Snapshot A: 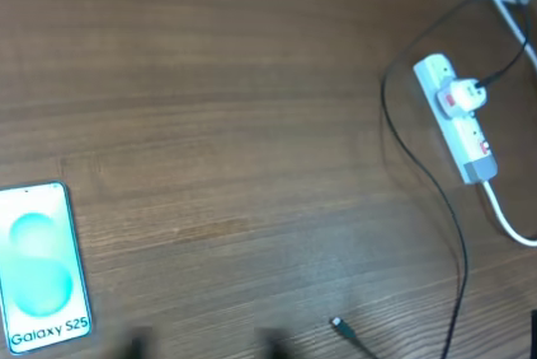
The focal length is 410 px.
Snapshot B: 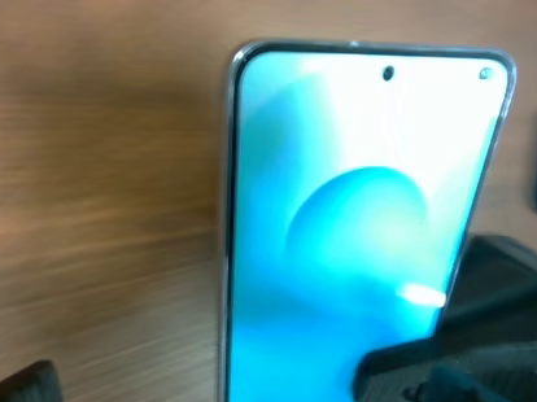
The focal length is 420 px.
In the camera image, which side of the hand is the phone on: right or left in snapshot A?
left
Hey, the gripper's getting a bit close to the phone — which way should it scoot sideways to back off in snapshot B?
left
